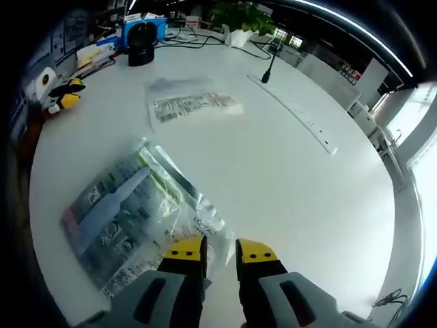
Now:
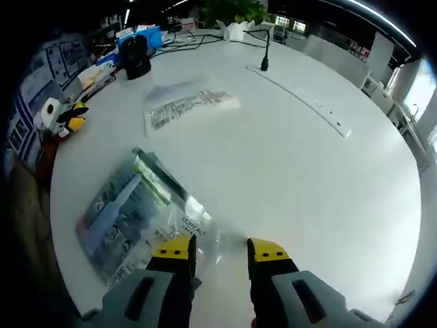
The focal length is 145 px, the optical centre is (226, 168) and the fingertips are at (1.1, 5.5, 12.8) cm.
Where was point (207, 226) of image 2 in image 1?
[218, 227]
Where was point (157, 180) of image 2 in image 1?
[167, 176]
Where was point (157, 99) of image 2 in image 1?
[161, 92]
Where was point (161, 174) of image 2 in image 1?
[171, 170]
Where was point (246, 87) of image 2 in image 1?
[247, 95]
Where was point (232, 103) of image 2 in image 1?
[236, 109]
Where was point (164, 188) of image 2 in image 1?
[174, 185]
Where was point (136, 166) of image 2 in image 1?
[142, 158]
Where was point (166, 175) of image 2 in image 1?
[176, 172]
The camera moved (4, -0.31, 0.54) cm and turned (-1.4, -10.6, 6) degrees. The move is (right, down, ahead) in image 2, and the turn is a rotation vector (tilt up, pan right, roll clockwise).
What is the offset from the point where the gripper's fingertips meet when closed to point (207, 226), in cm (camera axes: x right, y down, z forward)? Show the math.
Same point in image 1: (218, 227)
Lens distortion: small
Without the rotation = (218, 227) rotated by (1.4, 10.6, -6) degrees = (251, 223)
Parallax in x = 251 − 207 = 44 px
Pixels from centre = 251 − 226 = 25 px
Depth = (focal length × move right − pixels from centre × move ahead) ÷ parallax = (145 × 4 − 25 × 0.54) ÷ 44 = (580 − 13.5) ÷ 44 = 566.5 ÷ 44 = 12.9 cm
Right of the camera ≈ -1.8 cm
Down from the camera ≈ 5.6 cm
Offset = (right, down, depth) − fingertips = (-1.8, 5.6, 12.9) − (1.1, 5.5, 12.8) = (-2.9, 0.1, 0.1) cm
Between the fingers? maybe
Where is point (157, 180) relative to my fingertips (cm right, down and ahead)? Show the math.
Same point in image 1: (167, 176)
Lens distortion: too large to triangulate
Depth by eye ≈ 14.0 cm
Right of the camera ≈ -7.3 cm
Down from the camera ≈ 1.3 cm
Offset = (right, down, depth) − fingertips = (-7.3, 1.3, 14.0) − (1.1, 5.5, 12.8) = (-8.4, -4.2, 1.2) cm
Between the fingers? no
